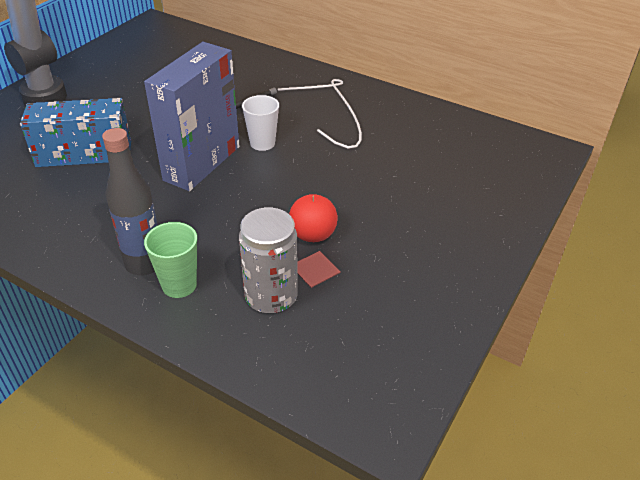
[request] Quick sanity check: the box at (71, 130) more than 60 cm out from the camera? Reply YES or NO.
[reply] YES.
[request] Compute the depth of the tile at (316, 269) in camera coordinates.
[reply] 101 cm.
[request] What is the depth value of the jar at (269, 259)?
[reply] 87 cm.
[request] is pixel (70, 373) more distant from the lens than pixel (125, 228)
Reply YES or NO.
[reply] YES.
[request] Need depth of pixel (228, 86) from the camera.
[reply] Its depth is about 113 cm.
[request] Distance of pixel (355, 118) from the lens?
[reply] Estimated at 130 cm.
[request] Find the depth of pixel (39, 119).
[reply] That's 113 cm.
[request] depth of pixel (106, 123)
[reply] About 114 cm from the camera.
